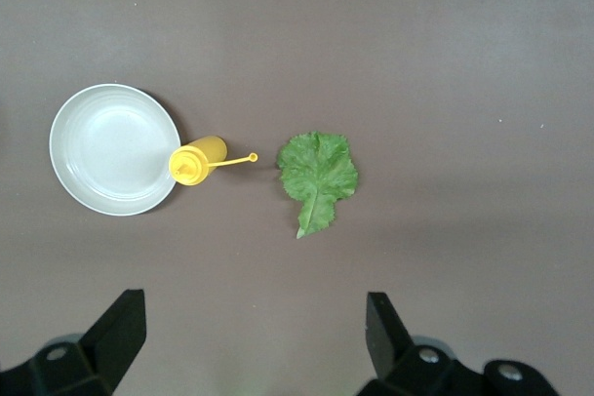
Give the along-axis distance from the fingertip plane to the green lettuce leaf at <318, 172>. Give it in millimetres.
409 millimetres
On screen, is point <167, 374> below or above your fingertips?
below
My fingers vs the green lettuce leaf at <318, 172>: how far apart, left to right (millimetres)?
66 millimetres to the right
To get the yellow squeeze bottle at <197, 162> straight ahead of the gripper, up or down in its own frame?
up
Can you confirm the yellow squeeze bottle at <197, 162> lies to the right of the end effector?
no
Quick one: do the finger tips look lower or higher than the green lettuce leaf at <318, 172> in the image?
lower
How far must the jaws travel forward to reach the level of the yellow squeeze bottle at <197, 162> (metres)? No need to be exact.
0.27 metres
